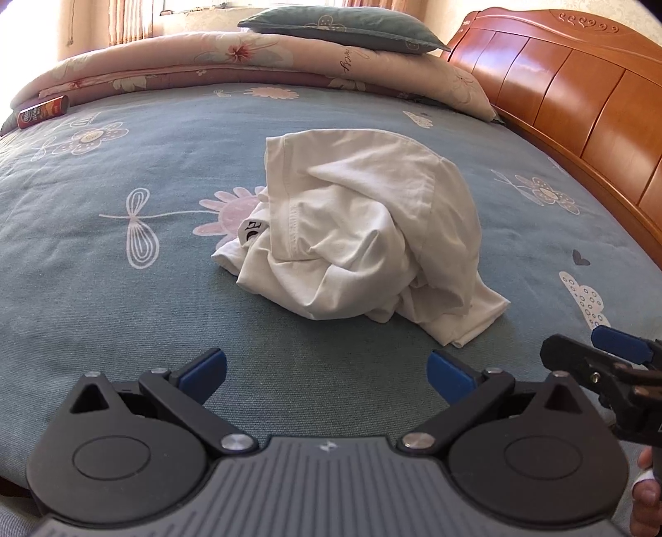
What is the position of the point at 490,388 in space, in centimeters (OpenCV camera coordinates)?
(4.8, 3.2, 7.8)

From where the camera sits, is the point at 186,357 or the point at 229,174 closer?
the point at 186,357

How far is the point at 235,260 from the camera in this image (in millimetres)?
230

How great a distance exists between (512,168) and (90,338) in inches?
30.09

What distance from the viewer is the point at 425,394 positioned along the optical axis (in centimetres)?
18.6

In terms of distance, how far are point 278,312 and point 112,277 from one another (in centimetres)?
14.7

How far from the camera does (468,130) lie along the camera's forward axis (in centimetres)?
72.4

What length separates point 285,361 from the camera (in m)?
0.192

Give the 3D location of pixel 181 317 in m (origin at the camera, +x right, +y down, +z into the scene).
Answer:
(-0.104, 0.028, 0.200)

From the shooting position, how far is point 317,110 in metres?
0.606

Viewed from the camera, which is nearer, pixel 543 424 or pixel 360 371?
pixel 543 424

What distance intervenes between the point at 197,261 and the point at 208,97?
0.623m

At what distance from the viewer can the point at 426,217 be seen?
0.181 m

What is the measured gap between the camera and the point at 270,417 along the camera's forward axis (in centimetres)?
16.5

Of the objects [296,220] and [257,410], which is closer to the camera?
[257,410]

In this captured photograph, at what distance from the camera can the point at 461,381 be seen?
0.109 m

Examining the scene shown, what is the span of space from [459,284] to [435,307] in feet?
0.093
